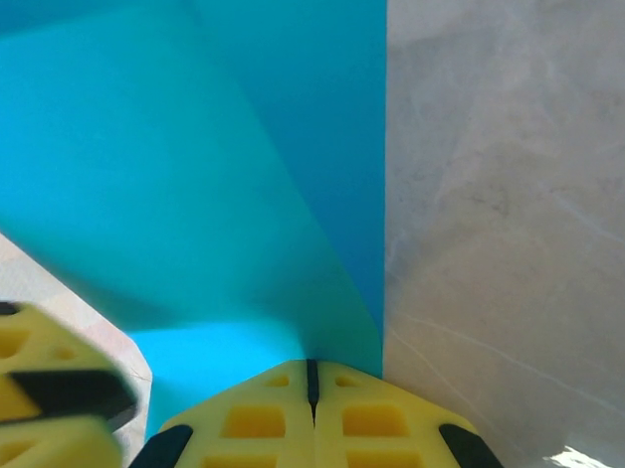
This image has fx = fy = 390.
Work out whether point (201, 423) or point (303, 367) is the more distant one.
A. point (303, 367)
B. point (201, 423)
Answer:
A. point (303, 367)
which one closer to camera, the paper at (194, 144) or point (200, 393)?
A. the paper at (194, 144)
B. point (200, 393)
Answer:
A. the paper at (194, 144)
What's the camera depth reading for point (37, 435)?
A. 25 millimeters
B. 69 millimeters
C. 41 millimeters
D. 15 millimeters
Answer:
B. 69 millimeters
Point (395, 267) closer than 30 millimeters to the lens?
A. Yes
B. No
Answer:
B. No
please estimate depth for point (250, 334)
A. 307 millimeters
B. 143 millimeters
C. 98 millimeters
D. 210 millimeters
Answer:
C. 98 millimeters
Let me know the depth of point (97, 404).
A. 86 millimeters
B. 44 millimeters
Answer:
A. 86 millimeters
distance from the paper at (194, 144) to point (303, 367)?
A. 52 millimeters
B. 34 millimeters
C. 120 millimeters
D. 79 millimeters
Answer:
A. 52 millimeters
